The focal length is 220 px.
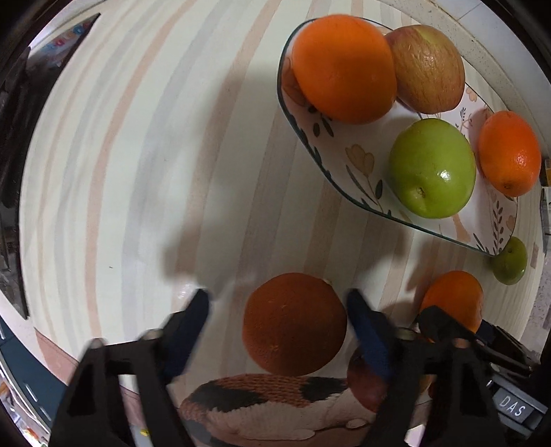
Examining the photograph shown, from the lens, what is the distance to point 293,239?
0.128m

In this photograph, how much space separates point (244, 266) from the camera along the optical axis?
126mm

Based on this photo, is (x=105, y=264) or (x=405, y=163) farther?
(x=105, y=264)

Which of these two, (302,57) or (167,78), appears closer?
(302,57)

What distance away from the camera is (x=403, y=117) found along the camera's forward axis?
124 mm

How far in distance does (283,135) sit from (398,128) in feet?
0.275

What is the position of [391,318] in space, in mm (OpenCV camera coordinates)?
(91, 74, 139)

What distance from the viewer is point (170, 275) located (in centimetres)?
12.2

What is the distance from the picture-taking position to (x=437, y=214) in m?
0.093

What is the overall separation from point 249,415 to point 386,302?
0.154 metres

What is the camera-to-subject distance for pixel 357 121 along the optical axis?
0.317 ft

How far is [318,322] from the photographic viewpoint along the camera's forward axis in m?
0.083

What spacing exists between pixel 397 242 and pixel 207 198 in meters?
0.131

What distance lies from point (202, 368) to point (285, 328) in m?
0.099

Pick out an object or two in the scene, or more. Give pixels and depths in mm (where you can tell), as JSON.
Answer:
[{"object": "stove", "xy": [9, 134]}, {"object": "dark reddish-brown orange", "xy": [294, 324], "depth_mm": 81}]

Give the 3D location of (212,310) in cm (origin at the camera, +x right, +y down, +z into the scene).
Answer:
(-4.1, 5.6, 12.6)

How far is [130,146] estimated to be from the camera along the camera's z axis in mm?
115

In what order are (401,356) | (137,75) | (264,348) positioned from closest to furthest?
(401,356) < (264,348) < (137,75)
